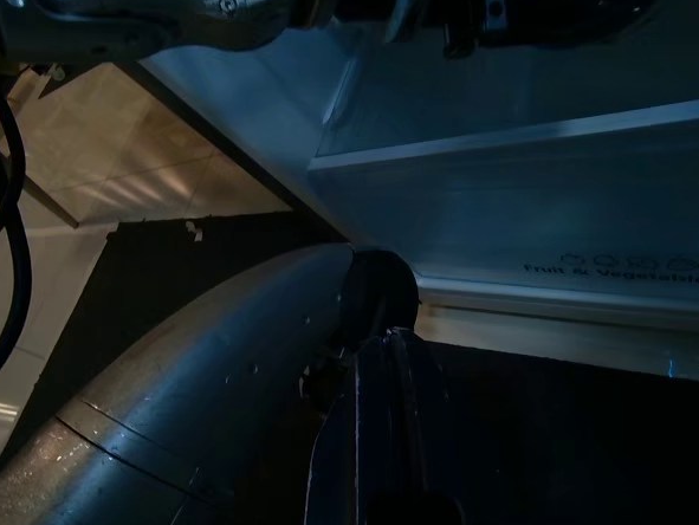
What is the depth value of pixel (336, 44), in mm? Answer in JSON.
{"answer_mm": 484}
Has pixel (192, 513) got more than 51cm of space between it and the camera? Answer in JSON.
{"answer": false}
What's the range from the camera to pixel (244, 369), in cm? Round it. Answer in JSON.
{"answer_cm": 28}
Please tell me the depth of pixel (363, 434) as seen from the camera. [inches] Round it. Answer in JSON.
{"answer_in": 3}
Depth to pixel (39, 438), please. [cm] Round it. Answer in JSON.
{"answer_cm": 23}
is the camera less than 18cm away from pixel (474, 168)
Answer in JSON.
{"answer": false}
